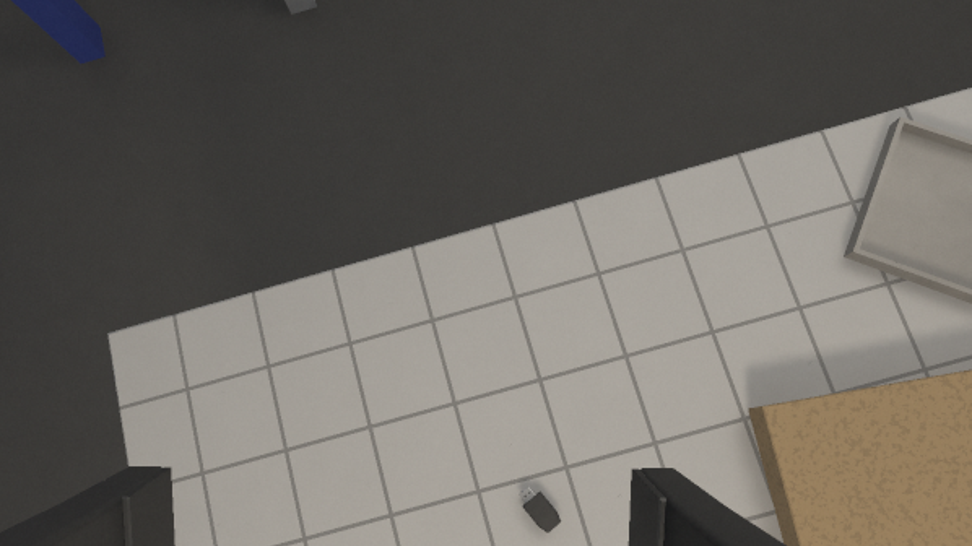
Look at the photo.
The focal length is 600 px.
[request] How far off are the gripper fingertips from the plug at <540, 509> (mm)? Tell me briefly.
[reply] From the fingertips, the distance to the plug at <540, 509> comes to 254 mm.
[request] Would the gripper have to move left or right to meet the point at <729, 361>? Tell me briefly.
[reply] To grasp the point at <729, 361>, the jaws have to slide right.
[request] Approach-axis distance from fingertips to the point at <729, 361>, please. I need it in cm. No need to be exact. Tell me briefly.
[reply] The gripper's remaining advance to be level with the point at <729, 361> is 25 cm.
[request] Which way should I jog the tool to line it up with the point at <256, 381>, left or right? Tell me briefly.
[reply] With the gripper as reference, the point at <256, 381> sits to the left.
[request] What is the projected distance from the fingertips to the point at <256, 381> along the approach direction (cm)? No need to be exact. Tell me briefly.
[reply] The approach depth from the fingertips to the point at <256, 381> is about 27 cm.
